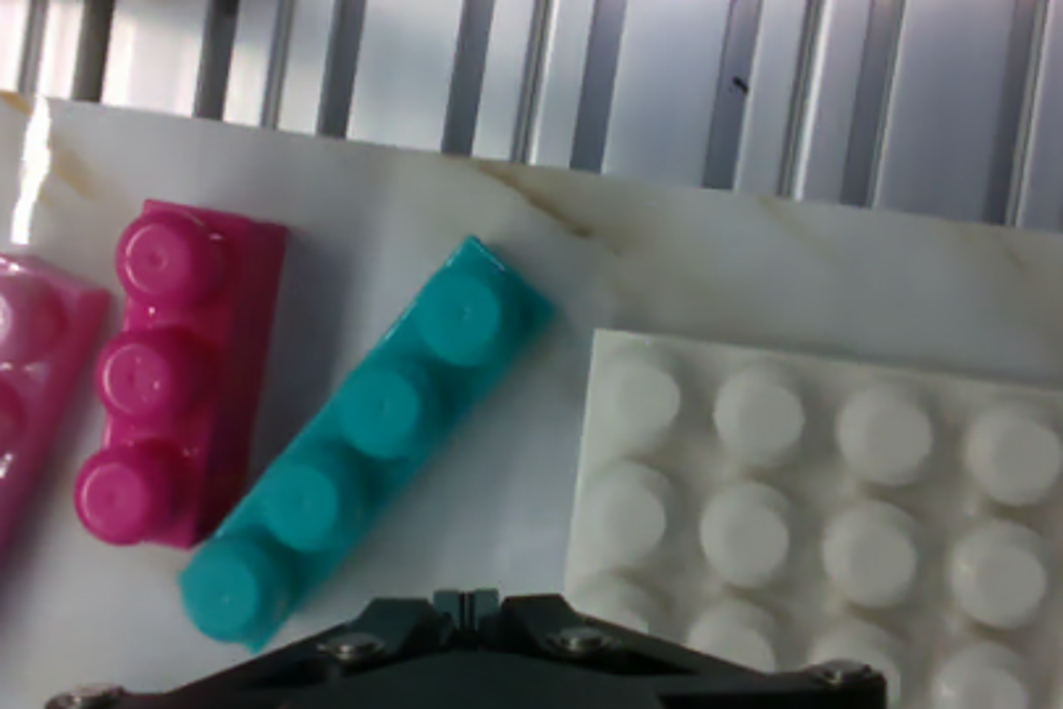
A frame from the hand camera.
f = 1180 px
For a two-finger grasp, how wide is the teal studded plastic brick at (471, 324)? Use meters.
0.030 m
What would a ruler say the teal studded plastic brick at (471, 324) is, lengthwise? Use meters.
0.123 m
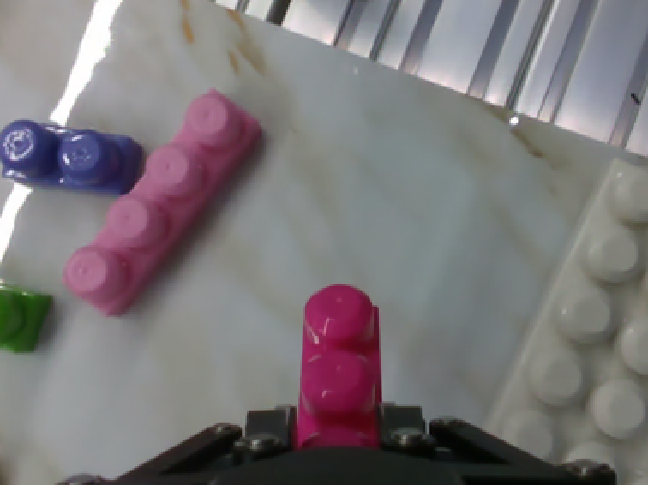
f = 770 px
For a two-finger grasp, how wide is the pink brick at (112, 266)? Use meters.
0.035 m
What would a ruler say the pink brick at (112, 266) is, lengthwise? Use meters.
0.120 m
